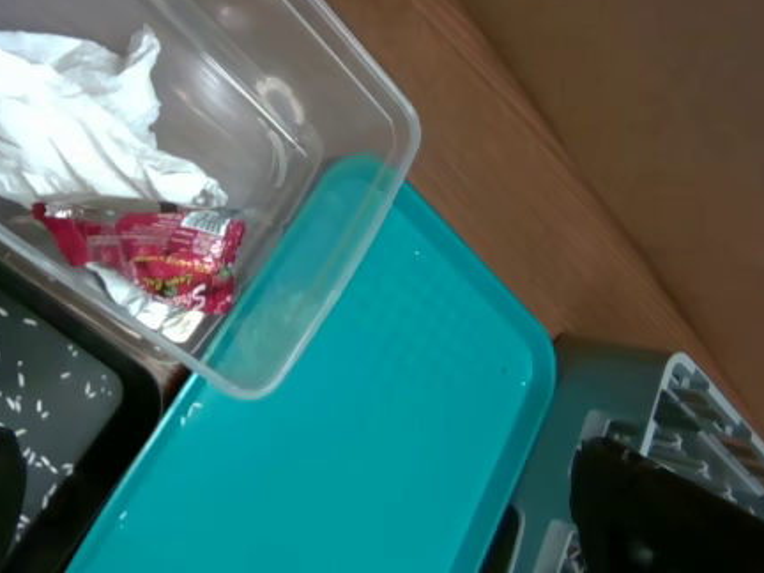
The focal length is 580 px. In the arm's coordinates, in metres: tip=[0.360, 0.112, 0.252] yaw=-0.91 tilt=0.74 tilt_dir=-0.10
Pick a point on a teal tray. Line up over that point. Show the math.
Teal tray: pixel (347, 474)
Going straight down, the gripper lands at: (50, 338)
Offset right in the image ≈ 0.201 m
Offset up in the image ≈ -0.106 m
Image right, in the arm's axes = (cos(yaw), sin(yaw)) = (cos(-0.91), sin(-0.91)) = (0.614, -0.790)
Image up, in the arm's axes = (-sin(yaw), cos(yaw)) = (0.790, 0.614)
Move = offset right × image right + offset up × image up = 0.201 × (0.614, -0.790) + (-0.106) × (0.790, 0.614) = (0.040, -0.224) m
Goal = tip + move = (0.360, 0.112) + (0.040, -0.224) = (0.400, -0.112) m
Distance to move = √(0.040² + (-0.224)²) = 0.228 m
Lined up to begin with (within 0.02 m)? 0.228 ≥ 0.02, so no
